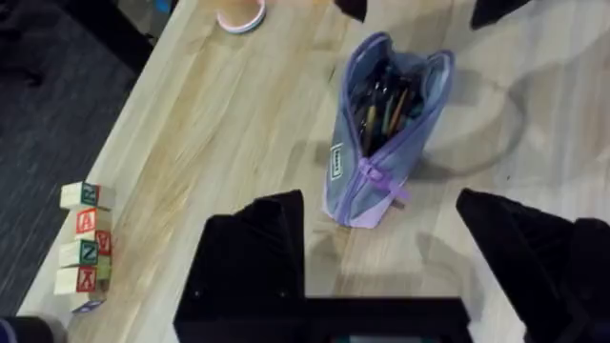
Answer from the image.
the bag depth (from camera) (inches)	13.7
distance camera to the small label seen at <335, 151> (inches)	15.6
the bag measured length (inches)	8.7
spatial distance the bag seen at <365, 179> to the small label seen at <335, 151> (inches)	2.5
